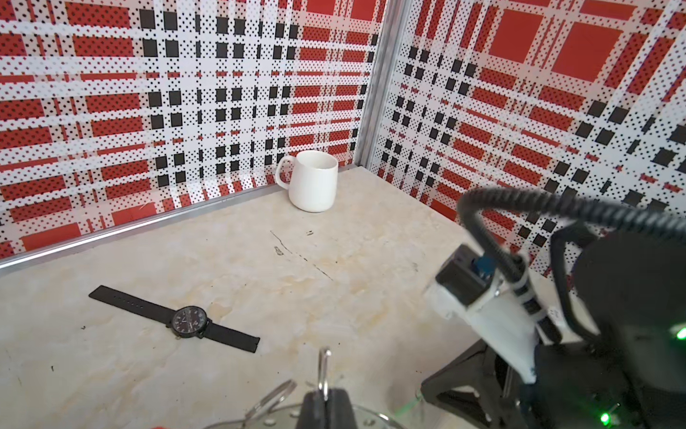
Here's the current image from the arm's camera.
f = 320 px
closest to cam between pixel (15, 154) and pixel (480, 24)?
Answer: Pixel (15, 154)
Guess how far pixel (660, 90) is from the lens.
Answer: 20.1 inches
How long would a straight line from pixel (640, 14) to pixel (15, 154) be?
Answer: 34.6 inches
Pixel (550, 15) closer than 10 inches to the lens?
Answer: No
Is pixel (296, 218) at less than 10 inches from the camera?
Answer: No
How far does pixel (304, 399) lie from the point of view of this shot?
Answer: 3.3 inches
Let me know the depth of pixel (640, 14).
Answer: 19.8 inches
